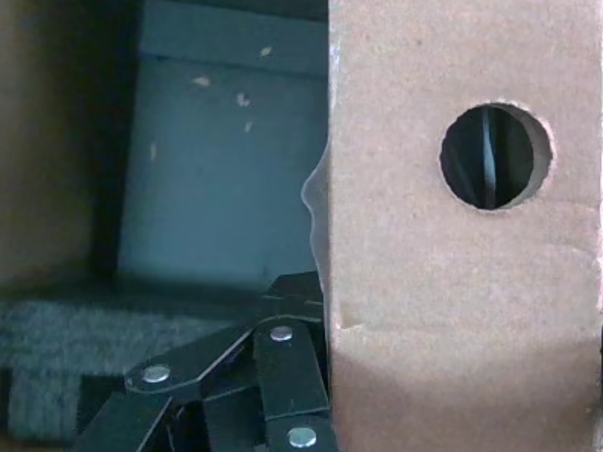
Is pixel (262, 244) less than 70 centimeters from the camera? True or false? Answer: True
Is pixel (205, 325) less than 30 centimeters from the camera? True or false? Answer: False
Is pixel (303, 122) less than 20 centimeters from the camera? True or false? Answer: False
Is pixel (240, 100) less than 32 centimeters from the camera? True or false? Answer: False
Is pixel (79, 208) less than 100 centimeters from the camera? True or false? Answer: True
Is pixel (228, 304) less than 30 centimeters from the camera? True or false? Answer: False
